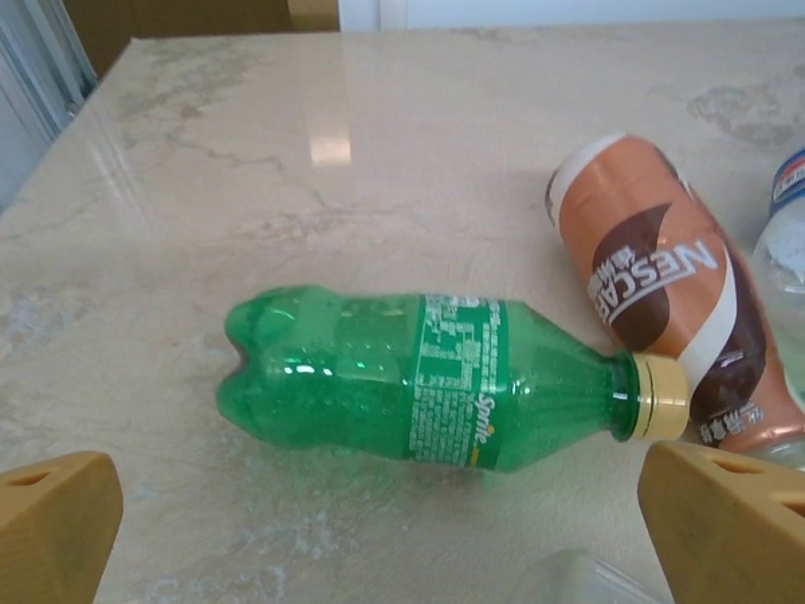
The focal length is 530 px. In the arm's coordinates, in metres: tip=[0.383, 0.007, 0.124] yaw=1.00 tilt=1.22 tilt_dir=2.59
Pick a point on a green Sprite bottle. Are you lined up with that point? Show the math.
Green Sprite bottle: at (430, 383)
Going straight down, the gripper lands: below the picture
Offset right in the picture: about 0.015 m
Offset up in the picture: about 0.050 m
Picture right, in the arm's axes = (cos(yaw), sin(yaw)) = (cos(1.00), sin(1.00)) = (0.540, 0.841)
Picture up, in the arm's axes = (-sin(yaw), cos(yaw)) = (-0.841, 0.540)
Move = offset right * picture right + offset up * picture up = 0.015 * (0.540, 0.841) + 0.050 * (-0.841, 0.540) = (-0.034, 0.040) m
New position = tip + move = (0.383, 0.007) + (-0.034, 0.040) = (0.349, 0.047) m
Length of the move = sqrt((-0.034)^2 + 0.040^2) = 0.052 m
Lined up (within 0.02 m)? 0.052 >= 0.02, so no
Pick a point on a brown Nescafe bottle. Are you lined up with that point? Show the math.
Brown Nescafe bottle: at (671, 324)
Going straight down, the gripper lands: below the picture
Offset right in the picture: about 0.108 m
Offset up in the picture: about 0.082 m
Picture right, in the arm's axes = (cos(yaw), sin(yaw)) = (cos(1.00), sin(1.00)) = (0.540, 0.841)
Picture up, in the arm's axes = (-sin(yaw), cos(yaw)) = (-0.841, 0.540)
Move = offset right * picture right + offset up * picture up = 0.108 * (0.540, 0.841) + 0.082 * (-0.841, 0.540) = (-0.011, 0.135) m
New position = tip + move = (0.383, 0.007) + (-0.011, 0.135) = (0.372, 0.142) m
Length of the move = sqrt((-0.011)^2 + 0.135^2) = 0.135 m
Lined up (within 0.02 m)? 0.135 >= 0.02, so no
